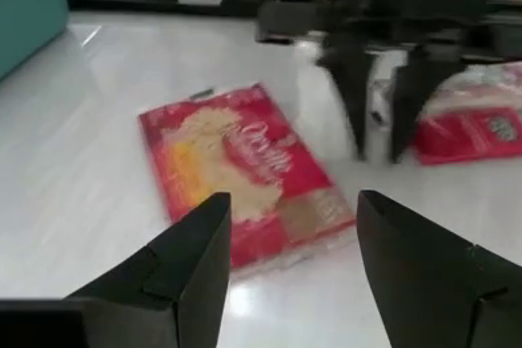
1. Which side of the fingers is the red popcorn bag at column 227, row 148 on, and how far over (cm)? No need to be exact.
left by 3
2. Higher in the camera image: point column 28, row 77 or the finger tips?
point column 28, row 77
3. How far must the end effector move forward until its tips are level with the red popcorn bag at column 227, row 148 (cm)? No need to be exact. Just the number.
19
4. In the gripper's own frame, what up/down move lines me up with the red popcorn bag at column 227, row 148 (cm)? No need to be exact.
down by 5
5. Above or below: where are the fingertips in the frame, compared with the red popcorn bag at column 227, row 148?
below
